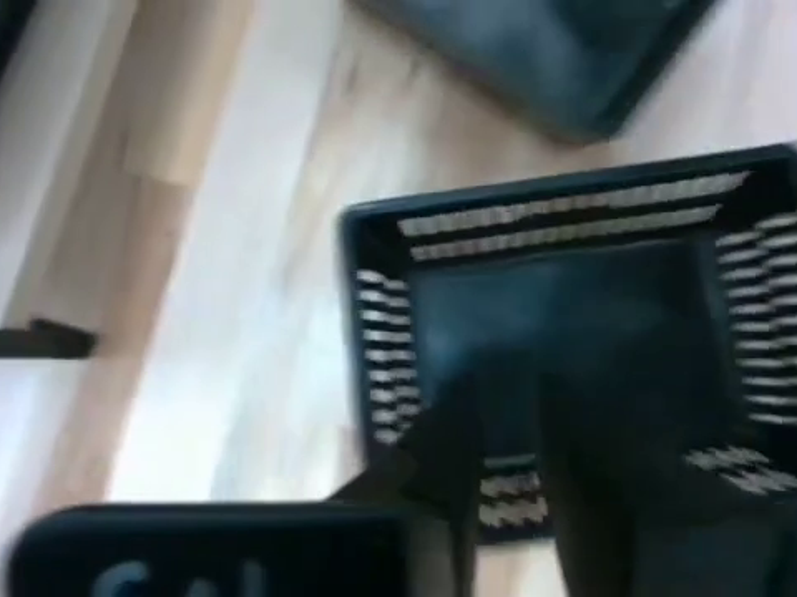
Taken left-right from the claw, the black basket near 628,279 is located 6 cm right.
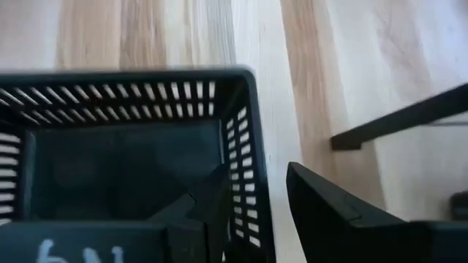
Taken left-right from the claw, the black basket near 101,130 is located 10 cm left.
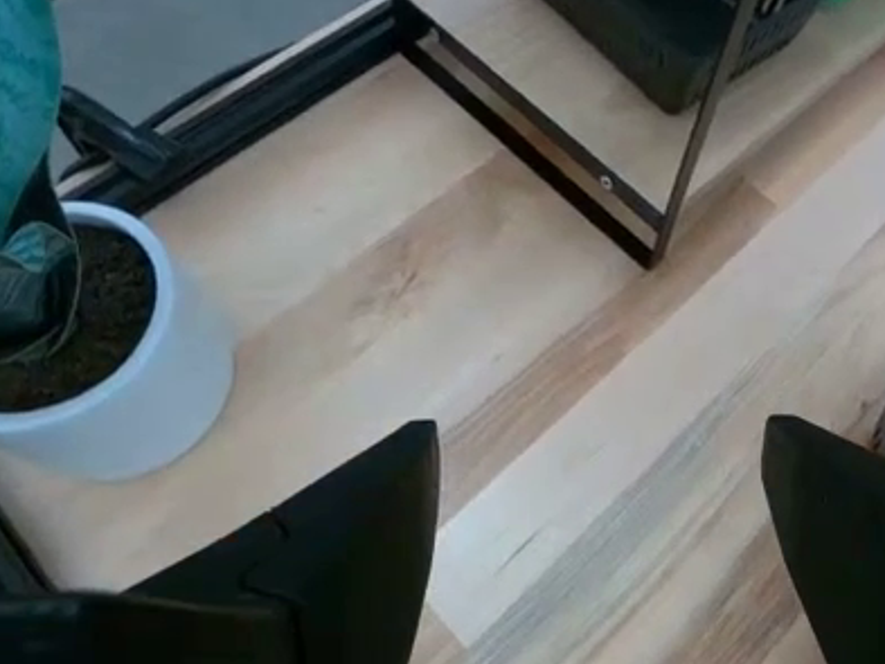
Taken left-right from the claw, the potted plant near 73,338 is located 18 cm left.
